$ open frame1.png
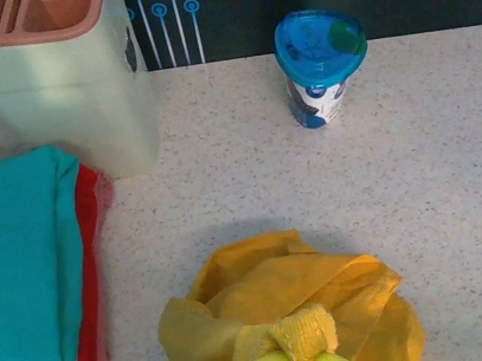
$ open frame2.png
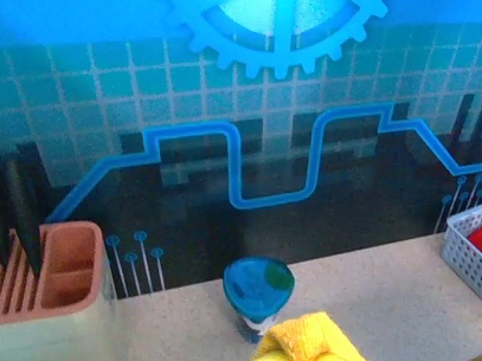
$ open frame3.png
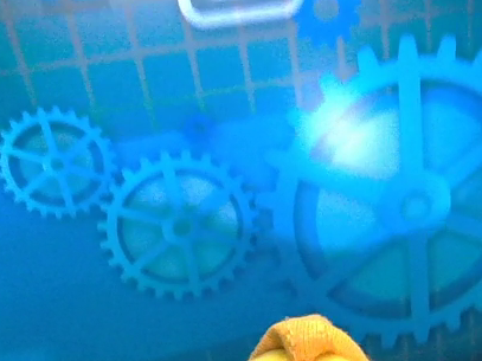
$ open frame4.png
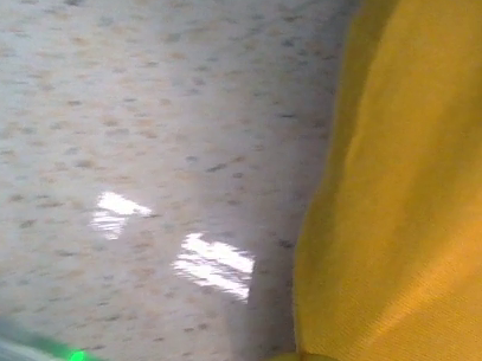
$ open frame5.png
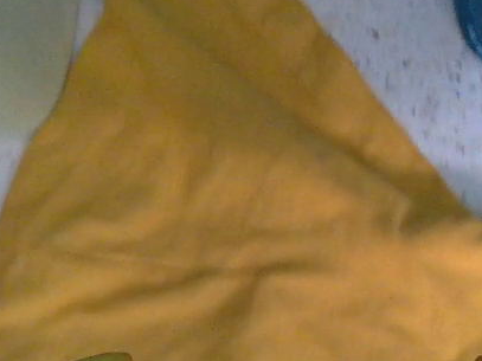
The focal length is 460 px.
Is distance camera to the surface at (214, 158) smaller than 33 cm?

Yes.

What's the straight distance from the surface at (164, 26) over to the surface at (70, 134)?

5.9 cm.

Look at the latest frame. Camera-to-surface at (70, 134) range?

19.7 cm.

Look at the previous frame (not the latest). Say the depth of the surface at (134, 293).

20.2 cm.

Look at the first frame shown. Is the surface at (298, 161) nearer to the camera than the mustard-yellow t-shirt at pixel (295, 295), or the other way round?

The mustard-yellow t-shirt at pixel (295, 295).

